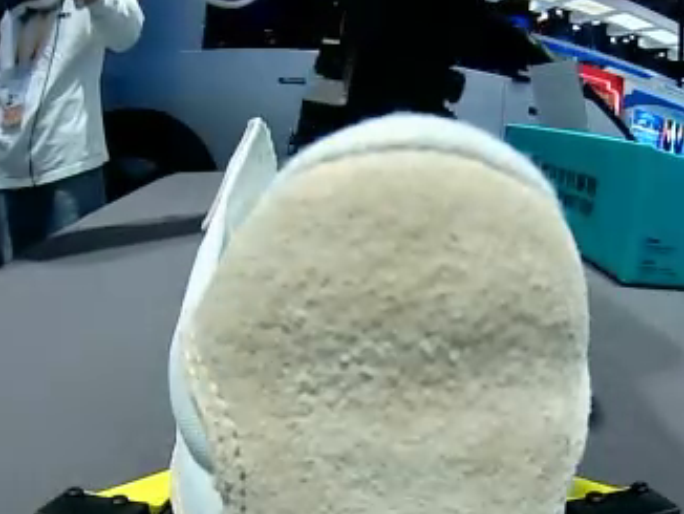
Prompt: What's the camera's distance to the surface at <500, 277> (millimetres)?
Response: 51

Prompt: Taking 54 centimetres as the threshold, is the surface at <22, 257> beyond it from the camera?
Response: No.

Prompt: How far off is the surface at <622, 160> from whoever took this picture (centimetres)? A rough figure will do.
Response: 38

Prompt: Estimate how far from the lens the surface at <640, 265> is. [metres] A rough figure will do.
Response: 0.37

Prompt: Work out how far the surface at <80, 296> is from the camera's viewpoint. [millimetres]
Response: 294

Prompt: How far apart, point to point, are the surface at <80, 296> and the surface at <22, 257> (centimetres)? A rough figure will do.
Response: 16

